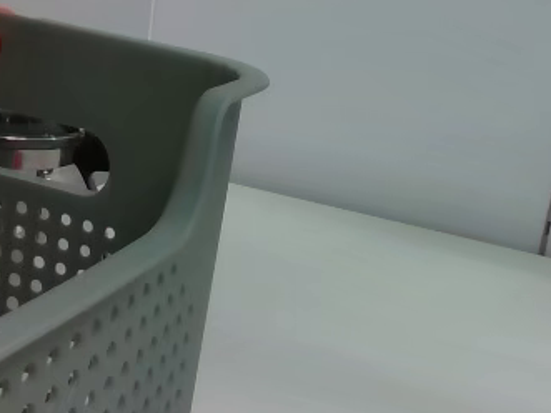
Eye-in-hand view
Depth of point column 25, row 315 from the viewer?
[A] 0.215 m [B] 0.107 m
[A]
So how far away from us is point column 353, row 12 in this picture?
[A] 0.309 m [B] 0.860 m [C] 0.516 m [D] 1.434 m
[B]
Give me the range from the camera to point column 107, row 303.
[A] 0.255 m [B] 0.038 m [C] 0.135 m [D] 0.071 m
[A]
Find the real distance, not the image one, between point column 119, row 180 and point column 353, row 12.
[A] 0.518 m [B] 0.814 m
[A]
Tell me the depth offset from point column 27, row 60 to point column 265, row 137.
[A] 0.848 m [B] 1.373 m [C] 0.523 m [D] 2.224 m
[C]
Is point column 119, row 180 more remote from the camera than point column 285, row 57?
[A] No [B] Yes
[A]
